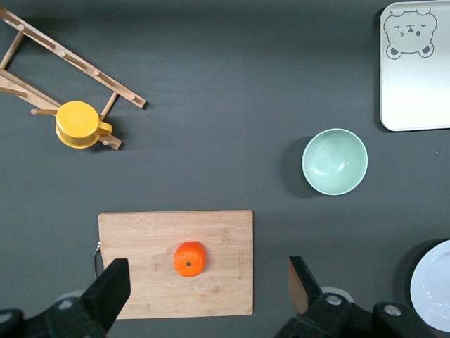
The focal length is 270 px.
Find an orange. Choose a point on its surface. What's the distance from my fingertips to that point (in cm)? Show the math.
Where the fingertips would meet: pixel (210, 275), depth ≈ 16.4 cm
Orange: pixel (190, 258), depth ≈ 53.5 cm
Forward = object depth − fingertip depth = 53.5 − 16.4 = 37.1 cm
Right of the fingertips ≈ -6.1 cm
Down from the fingertips ≈ 10.8 cm
Distance = √(forward² + right² + down²) = √(37.1² + (-6.1)² + 10.8²) = 39.1 cm
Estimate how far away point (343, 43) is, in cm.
57.9
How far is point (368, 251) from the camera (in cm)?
62.3
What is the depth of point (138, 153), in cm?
58.1
